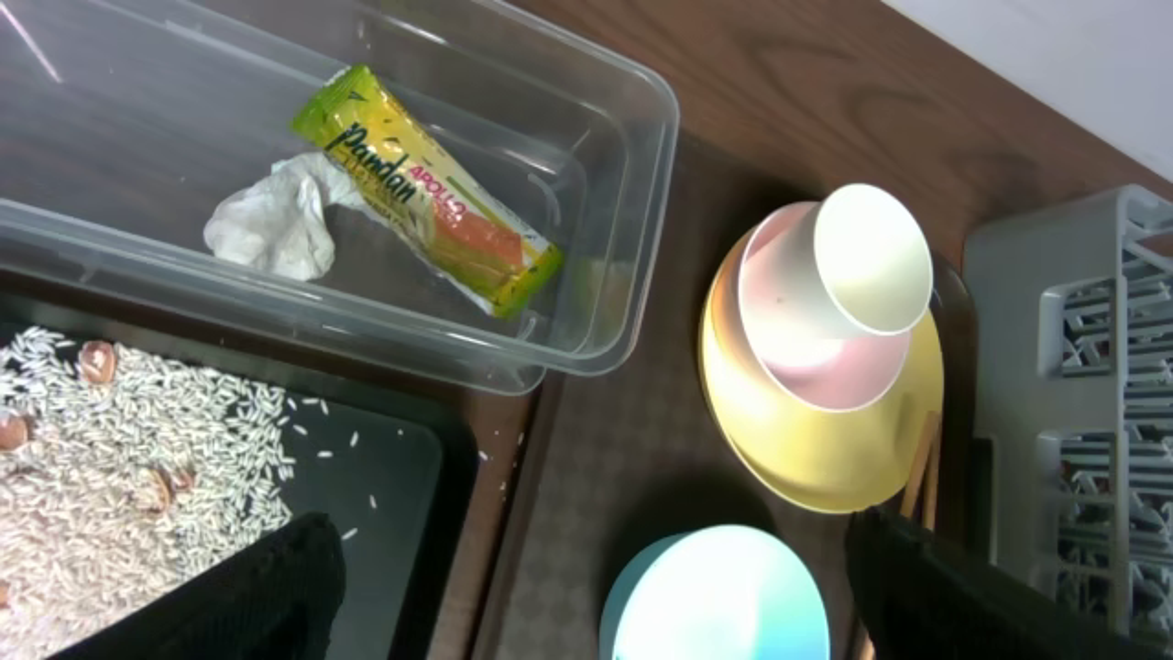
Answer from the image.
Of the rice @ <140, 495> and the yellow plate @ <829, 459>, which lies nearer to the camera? rice
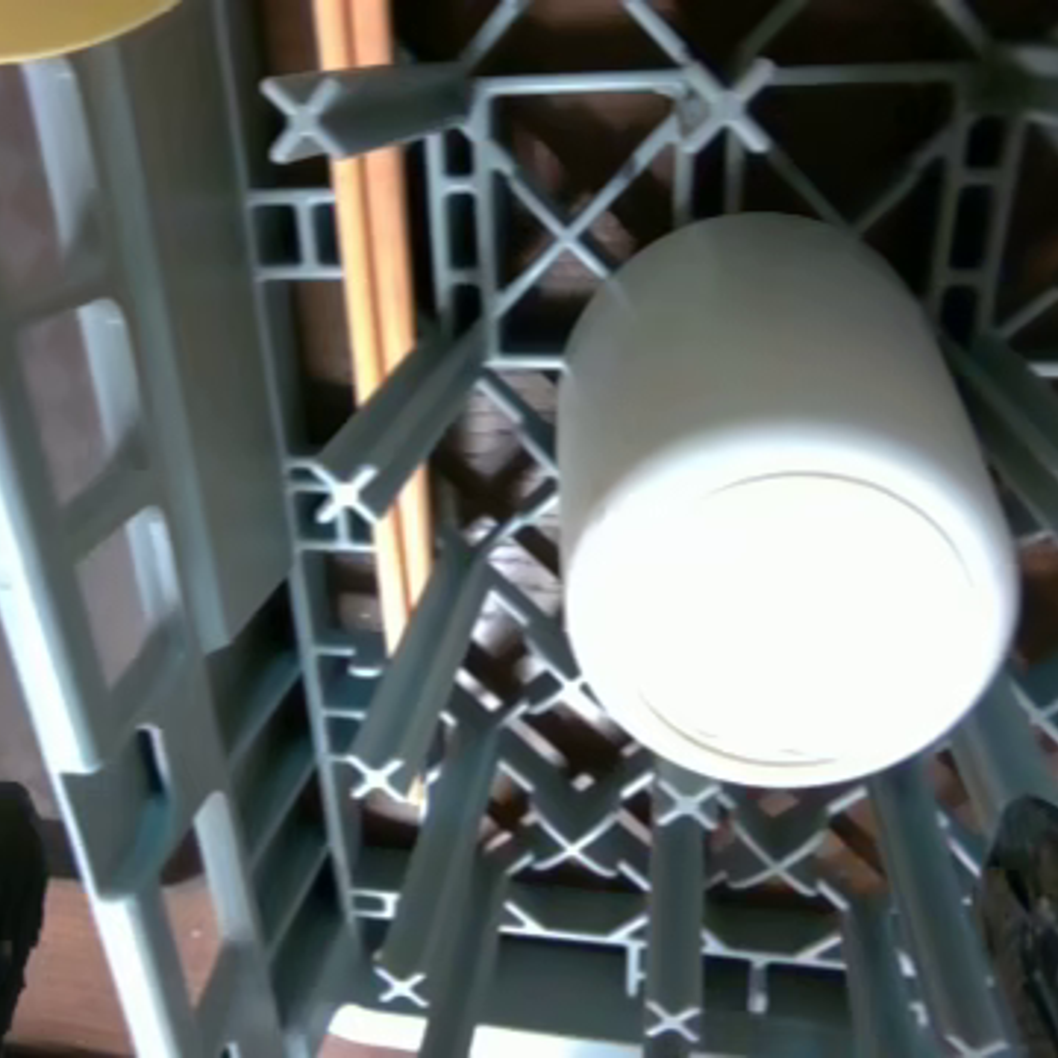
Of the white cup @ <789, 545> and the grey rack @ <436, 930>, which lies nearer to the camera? white cup
